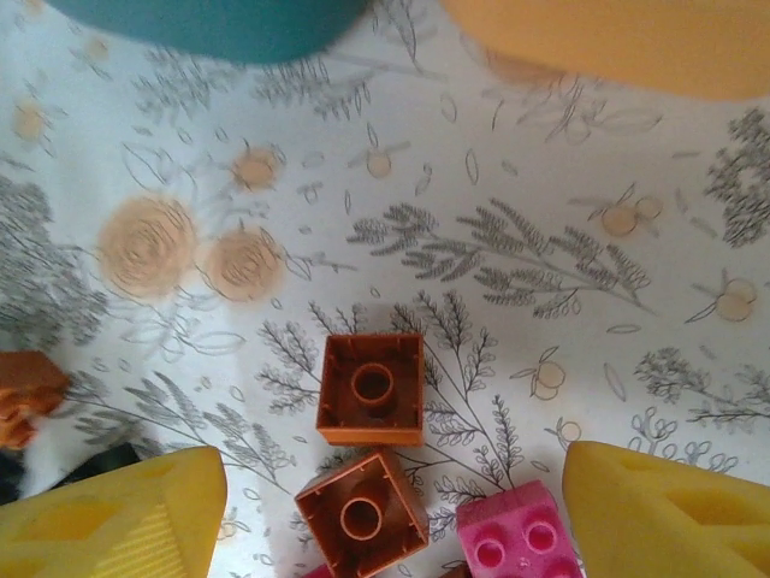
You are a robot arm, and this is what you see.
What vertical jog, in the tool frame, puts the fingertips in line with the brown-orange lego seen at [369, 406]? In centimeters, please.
You'd move 2.3cm down.
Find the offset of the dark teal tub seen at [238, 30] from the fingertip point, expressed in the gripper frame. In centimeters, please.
That's 4.9cm left, 8.4cm up and 10.4cm forward.
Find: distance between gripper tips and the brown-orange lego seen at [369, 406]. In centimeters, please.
It's 5.2cm.
